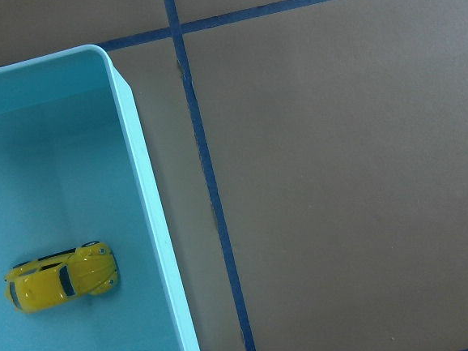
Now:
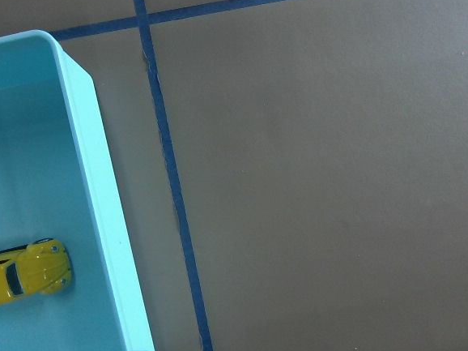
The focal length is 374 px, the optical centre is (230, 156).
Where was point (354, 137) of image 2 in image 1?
[382, 133]
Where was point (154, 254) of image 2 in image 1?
[194, 253]
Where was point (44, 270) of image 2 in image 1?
[93, 272]
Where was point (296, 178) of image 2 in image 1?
[328, 175]
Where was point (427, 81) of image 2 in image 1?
[451, 76]
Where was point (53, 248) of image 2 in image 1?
[101, 250]
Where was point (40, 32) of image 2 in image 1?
[92, 46]
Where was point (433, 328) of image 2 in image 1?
out of view
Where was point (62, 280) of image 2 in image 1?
[110, 281]
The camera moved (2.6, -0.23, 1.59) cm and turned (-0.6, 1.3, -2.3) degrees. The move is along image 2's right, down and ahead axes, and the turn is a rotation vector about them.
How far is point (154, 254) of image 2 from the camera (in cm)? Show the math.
Same point in image 1: (194, 253)
Lens distortion: small
With the camera's turn undone = (194, 253) rotated by (0.6, -1.3, 2.3) degrees = (182, 247)
Shift in x = 182 - 154 = 28 px
Pixels from centre = 182 - 230 = -48 px
Depth = (focal length * move right - pixels from centre * move ahead) / shift = (374 * 2.6 - (-48) * 1.59) / 28 = (972.4 - (-76.32)) / 28 = 1048.72 / 28 = 37.5 cm
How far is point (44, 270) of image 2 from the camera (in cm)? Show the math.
Same point in image 1: (93, 272)
Lens distortion: small
With the camera's turn undone = (93, 272) rotated by (0.6, -1.3, 2.3) degrees = (79, 263)
Shift in x = 79 - 44 = 35 px
Pixels from centre = 79 - 230 = -151 px
Depth = (focal length * move right - pixels from centre * move ahead) / shift = (374 * 2.6 - (-151) * 1.59) / 35 = (972.4 - (-240.09)) / 35 = 1212.49 / 35 = 34.6 cm
